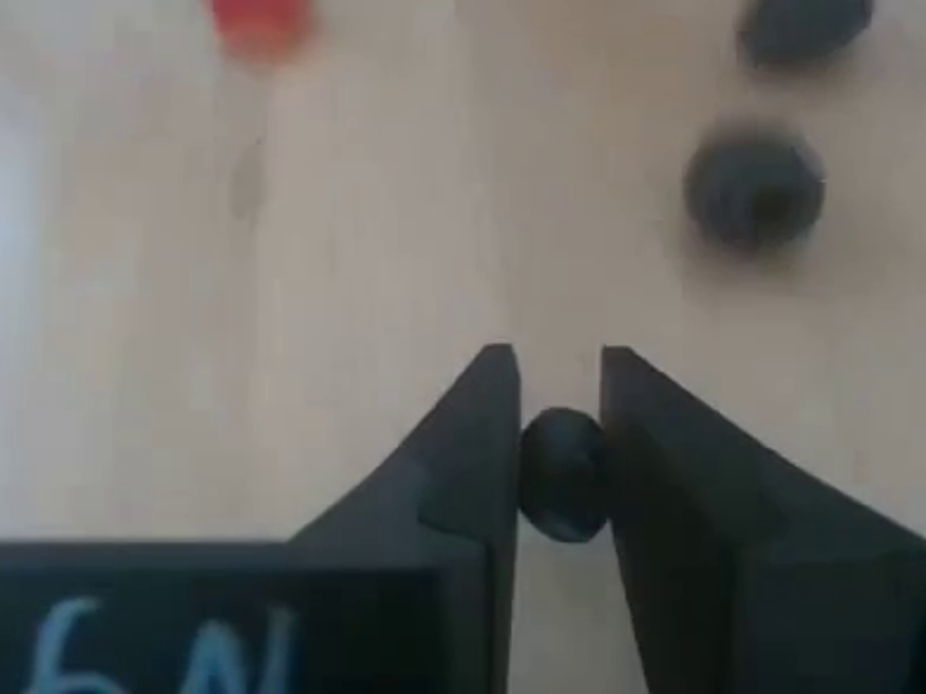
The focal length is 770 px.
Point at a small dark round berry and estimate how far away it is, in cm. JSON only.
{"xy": [560, 470], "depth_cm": 9.3}
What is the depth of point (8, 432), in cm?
14.4
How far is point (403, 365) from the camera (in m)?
0.14
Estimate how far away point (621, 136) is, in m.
0.17
